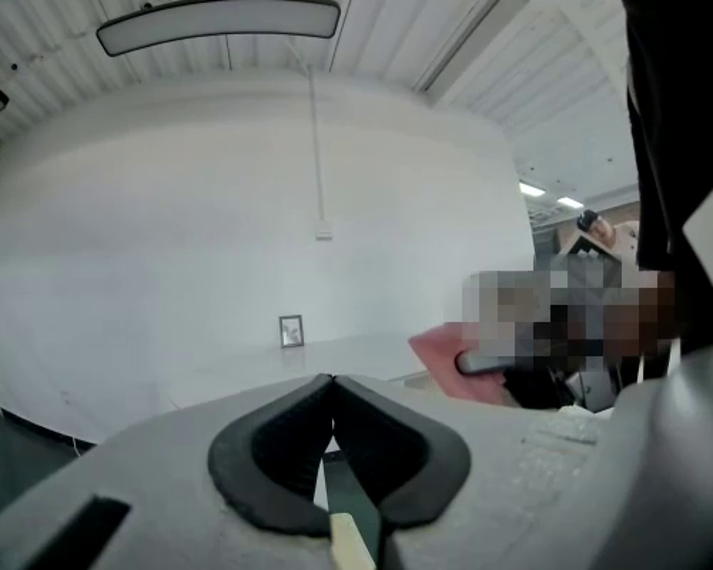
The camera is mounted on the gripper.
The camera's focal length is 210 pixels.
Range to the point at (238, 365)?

approx. 0.76 m

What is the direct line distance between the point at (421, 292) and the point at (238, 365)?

approx. 1.06 m

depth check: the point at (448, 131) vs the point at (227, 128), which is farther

the point at (448, 131)

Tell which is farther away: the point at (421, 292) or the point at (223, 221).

the point at (421, 292)

